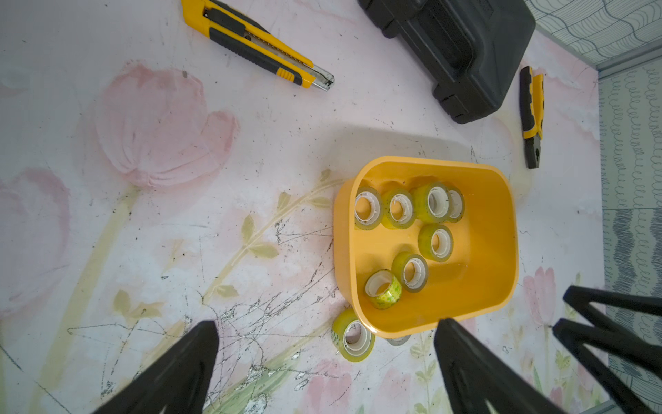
Side to side, the width of the green-printed roll located at 440,253 is about 4.8 centimeters.
